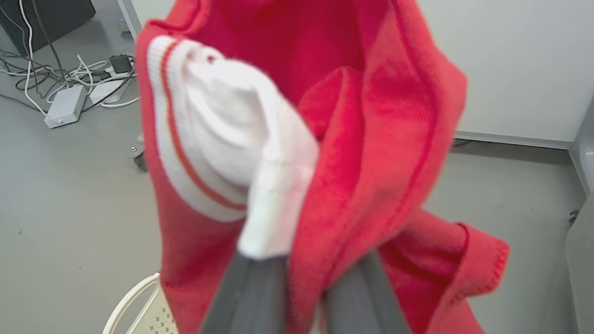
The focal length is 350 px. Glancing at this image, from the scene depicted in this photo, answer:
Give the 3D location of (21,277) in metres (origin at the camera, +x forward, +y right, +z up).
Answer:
(0.713, -0.549, -0.220)

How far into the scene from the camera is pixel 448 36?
0.59 m

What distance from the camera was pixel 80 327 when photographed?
2.036 feet

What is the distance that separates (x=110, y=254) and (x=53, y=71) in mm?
1098

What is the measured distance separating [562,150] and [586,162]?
0.437ft

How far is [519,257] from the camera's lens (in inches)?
23.37

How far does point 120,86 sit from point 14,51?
0.73 meters

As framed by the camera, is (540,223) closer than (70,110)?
Yes

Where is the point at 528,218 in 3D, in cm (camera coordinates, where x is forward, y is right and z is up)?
(64.4, 43.3, -9.8)

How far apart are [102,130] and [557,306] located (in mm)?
1169

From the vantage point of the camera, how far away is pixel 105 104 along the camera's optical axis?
1.16 meters

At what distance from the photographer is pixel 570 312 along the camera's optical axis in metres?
0.52

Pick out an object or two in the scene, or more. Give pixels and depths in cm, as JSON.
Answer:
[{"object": "cloth", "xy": [318, 24], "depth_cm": 9.7}]

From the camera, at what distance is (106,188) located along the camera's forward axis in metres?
0.87

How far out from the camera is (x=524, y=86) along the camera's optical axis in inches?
24.05

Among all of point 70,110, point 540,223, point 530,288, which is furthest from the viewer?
point 70,110

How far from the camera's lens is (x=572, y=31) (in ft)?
1.70

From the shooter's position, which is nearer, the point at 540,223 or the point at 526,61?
the point at 526,61
